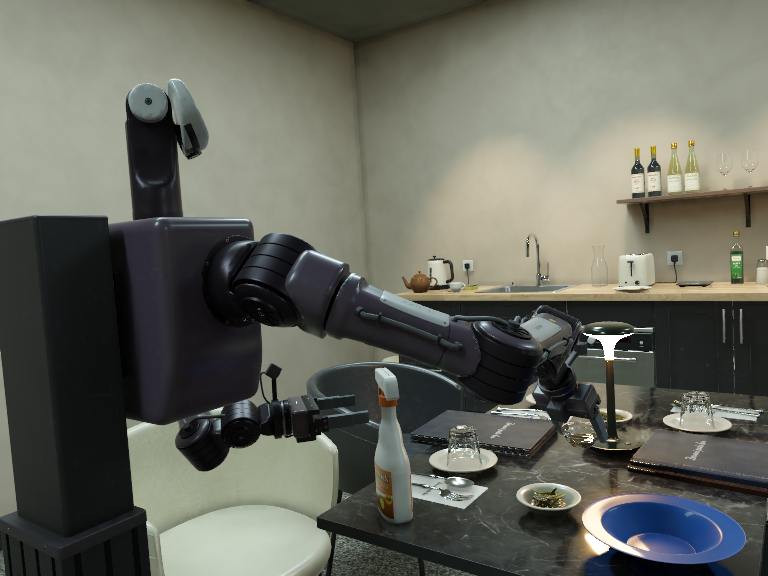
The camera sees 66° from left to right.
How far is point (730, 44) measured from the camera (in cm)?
330.0

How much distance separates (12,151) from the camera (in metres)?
2.692

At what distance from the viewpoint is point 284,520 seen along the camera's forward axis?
1719mm

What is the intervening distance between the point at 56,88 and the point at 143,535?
9.075 feet

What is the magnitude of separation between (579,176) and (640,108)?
0.530 meters

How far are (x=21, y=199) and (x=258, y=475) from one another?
6.027 ft

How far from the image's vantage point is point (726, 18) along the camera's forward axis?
129.89 inches

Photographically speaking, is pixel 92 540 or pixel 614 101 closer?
pixel 92 540

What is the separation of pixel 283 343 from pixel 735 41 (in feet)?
10.791

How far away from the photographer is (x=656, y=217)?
3.601 m

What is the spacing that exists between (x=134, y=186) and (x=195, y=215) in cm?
278.0

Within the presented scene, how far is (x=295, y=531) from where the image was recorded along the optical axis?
1.647m

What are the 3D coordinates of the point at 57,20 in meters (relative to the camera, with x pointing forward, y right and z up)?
(2.862, -1.587, 1.300)

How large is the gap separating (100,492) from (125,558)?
0.092 meters

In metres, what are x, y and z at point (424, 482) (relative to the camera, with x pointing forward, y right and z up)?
(1.242, 0.085, -0.410)

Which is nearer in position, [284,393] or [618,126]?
[618,126]

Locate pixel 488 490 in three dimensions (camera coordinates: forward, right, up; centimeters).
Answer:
(118.5, 21.0, -40.8)

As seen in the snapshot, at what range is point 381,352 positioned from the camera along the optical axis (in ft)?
16.076

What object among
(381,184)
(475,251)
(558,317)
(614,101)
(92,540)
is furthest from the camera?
(381,184)

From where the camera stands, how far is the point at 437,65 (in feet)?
14.290

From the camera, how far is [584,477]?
1219 millimetres

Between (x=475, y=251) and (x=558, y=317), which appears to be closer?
(x=558, y=317)

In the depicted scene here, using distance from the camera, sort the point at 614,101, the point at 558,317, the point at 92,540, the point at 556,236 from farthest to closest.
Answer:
the point at 556,236, the point at 614,101, the point at 558,317, the point at 92,540
